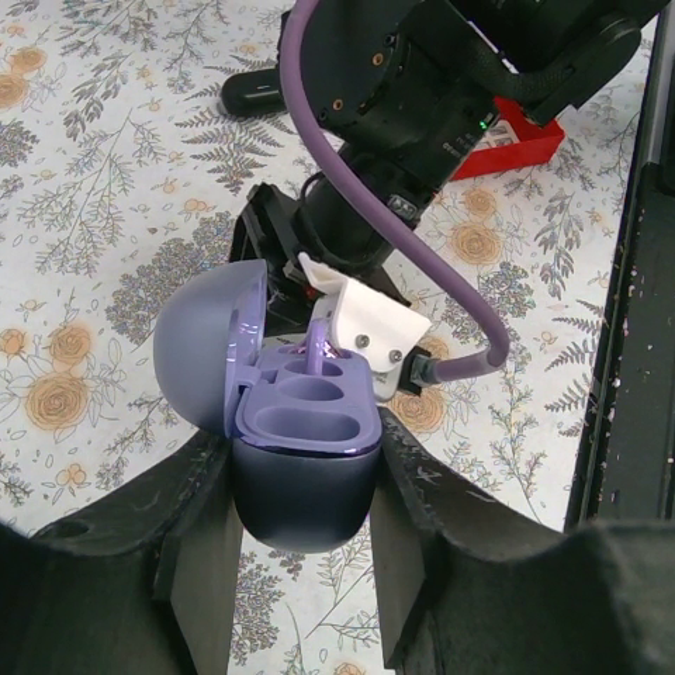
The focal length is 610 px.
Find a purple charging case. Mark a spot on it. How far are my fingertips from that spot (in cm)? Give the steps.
Where the fingertips would meet: pixel (306, 420), depth ≈ 14.9 cm
Purple charging case: pixel (297, 415), depth ≈ 11.2 cm
Ahead = object depth − fingertip depth = 11.2 − 14.9 = -3.7 cm
Right of the fingertips ≈ -0.1 cm
Down from the fingertips ≈ -0.5 cm
Distance = √(ahead² + right² + down²) = √((-3.7)² + (-0.1)² + (-0.5)²) = 3.7 cm
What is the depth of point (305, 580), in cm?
35.9
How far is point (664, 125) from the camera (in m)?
0.541
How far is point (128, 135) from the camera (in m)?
0.494
